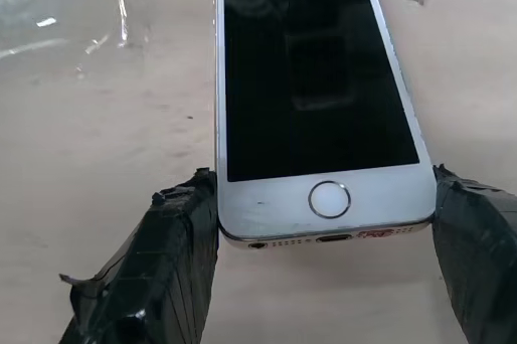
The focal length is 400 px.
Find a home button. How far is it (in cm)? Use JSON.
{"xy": [329, 198], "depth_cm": 9.7}
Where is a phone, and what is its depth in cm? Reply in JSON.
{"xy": [318, 73], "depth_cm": 11.8}
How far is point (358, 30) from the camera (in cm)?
12.8
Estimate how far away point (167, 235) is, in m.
0.069
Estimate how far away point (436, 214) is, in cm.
9.6
